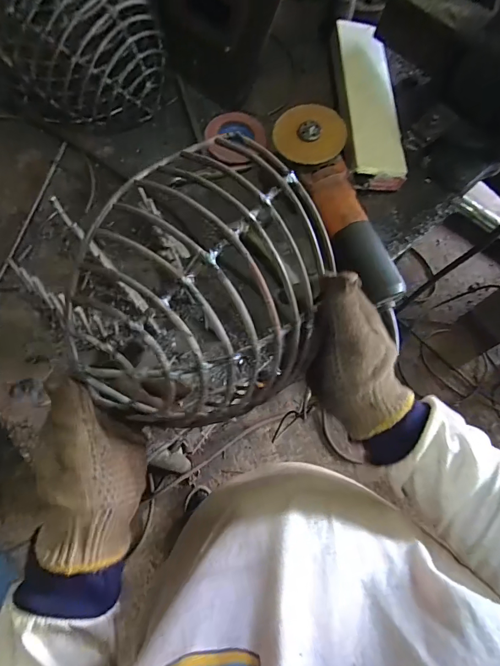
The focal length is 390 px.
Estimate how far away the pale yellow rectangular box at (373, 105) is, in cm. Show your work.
Edges: (350, 20), (382, 191)
Real size ~ 26.7 cm
Size in pixels = sqrt((382 - 350)**2 + (191 - 20)**2) = 174 px
Distance from the camera = focal length * real size / size in pixels = 390 * 26.7 / 174 = 59.8 cm
